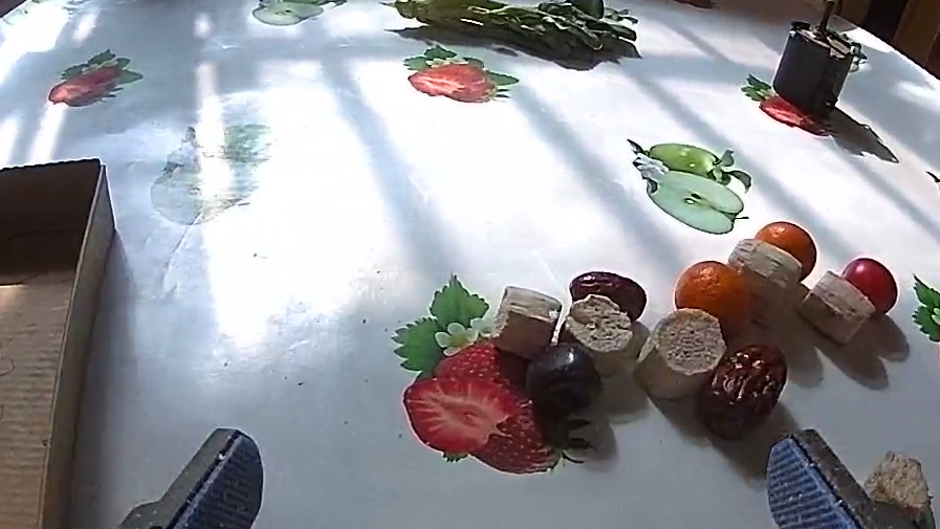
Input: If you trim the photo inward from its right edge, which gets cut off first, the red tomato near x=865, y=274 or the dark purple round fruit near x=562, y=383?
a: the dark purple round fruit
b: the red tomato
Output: b
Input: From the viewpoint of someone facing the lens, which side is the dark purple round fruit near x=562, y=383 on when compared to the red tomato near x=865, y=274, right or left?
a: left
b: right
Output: b
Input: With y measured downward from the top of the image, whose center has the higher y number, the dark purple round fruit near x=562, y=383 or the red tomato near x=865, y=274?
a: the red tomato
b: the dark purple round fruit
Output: b
